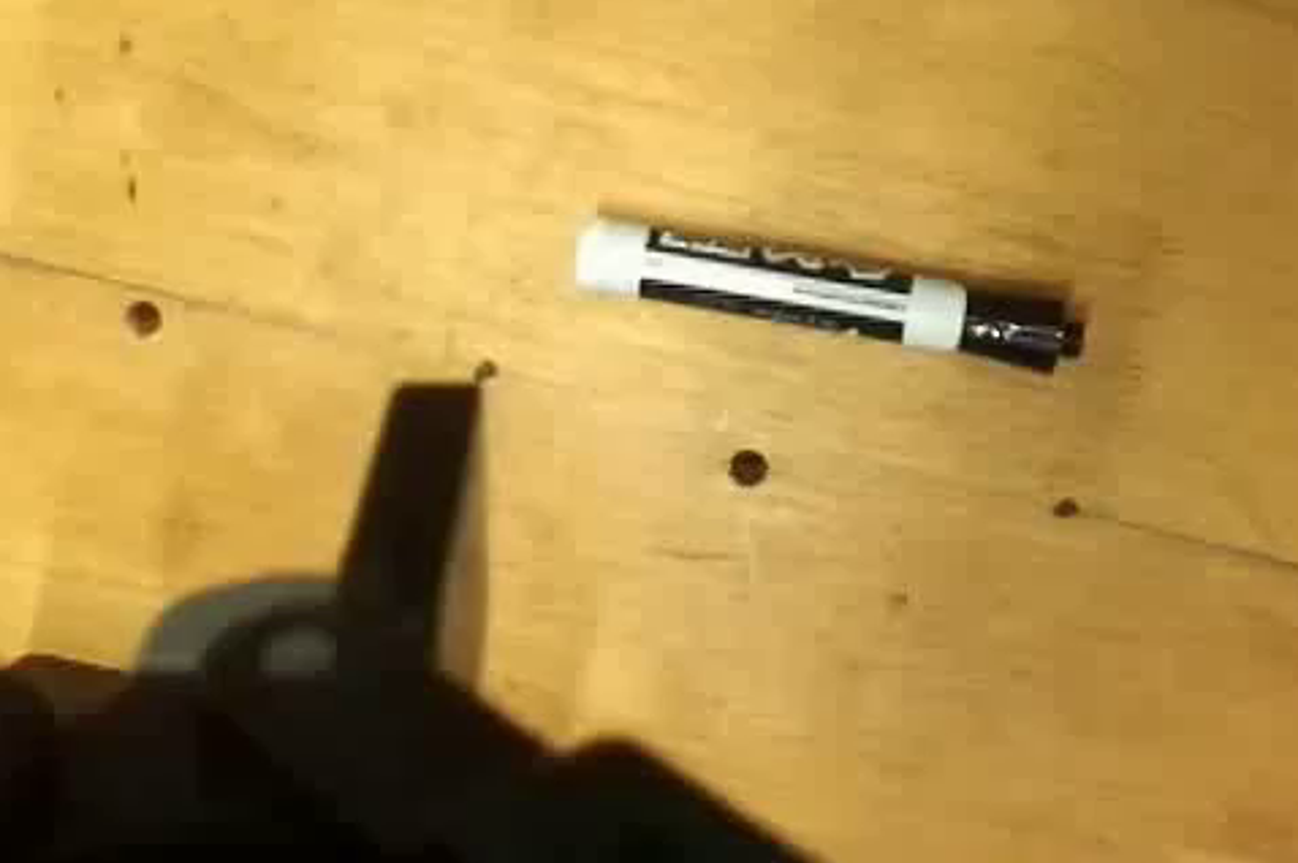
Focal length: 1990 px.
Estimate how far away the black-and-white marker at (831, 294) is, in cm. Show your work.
Real span ~ 12.0 cm
Opposite edges: (577, 251), (1081, 337)
Span in the image = sqrt((1081 - 577)**2 + (337 - 251)**2) = 511 px
Distance from the camera = focal length * real span / span in the image = 1990 * 12.0 / 511 = 46.7 cm
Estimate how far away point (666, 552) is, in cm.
49.9
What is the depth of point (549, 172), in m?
0.49
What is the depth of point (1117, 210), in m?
0.47
